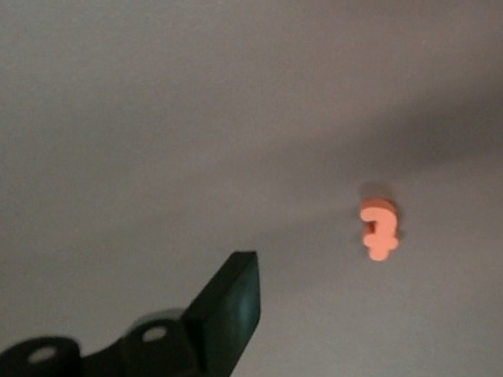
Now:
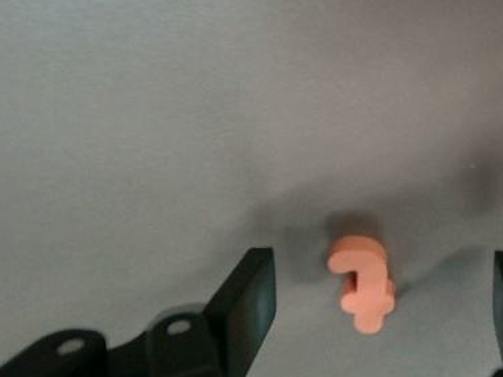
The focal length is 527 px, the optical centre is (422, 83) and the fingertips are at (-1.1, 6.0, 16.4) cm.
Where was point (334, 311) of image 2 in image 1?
[355, 244]
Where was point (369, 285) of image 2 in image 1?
[384, 229]
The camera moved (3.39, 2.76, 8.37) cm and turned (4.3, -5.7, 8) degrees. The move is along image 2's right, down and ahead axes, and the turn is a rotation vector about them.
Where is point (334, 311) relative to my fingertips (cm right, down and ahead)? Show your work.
In image 1: (355, 244)
Lens distortion: small
Without the rotation = (355, 244) rotated by (-4.3, 5.7, -8) degrees = (433, 292)
Parallax in x = 433 − 334 = 99 px
Pixels from centre = 433 − 422 = 11 px
Depth = (focal length × move right − pixels from centre × move ahead) / parallax = (527 × 3.39 − 11 × 8.37) / 99 = (1786.53 − 92.07) / 99 = 1694.46 / 99 = 17.1 cm
Right of the camera = (x − centre x) × depth / focal length = (334 − 422) × 17.1 / 527 = -2.9 cm
Down from the camera = (y − centre y) × depth / focal length = (311 − 83) × 17.1 / 527 = 7.4 cm
From the fingertips = (right, down, depth) − fingertips = (-2.9, 7.4, 17.1) − (-1.1, 6.0, 16.4) = (-1.8, 1.4, 0.7) cm
If I closed now, would that point be between the fingertips? maybe
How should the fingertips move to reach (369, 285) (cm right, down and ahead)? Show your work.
In image 1: (384, 229)
Lens distortion: small
Without the rotation = (384, 229) rotated by (-4.3, 5.7, -8) degrees = (460, 273)
Parallax in x = 460 − 369 = 91 px
Pixels from centre = 460 − 422 = 38 px
Depth = (focal length × move right − pixels from centre × move ahead) / parallax = (527 × 3.39 − 38 × 8.37) / 91 = (1786.53 − 318.06) / 91 = 1468.47 / 91 = 16.1 cm
Right of the camera = (x − centre x) × depth / focal length = (369 − 422) × 16.1 / 527 = -1.6 cm
Down from the camera = (y − centre y) × depth / focal length = (285 − 83) × 16.1 / 527 = 6.2 cm
From the fingertips = (right, down, depth) − fingertips = (-1.6, 6.2, 16.1) − (-1.1, 6.0, 16.4) = (-0.5, 0.2, -0.3) cm
If I closed now, would that point be between the fingertips? yes
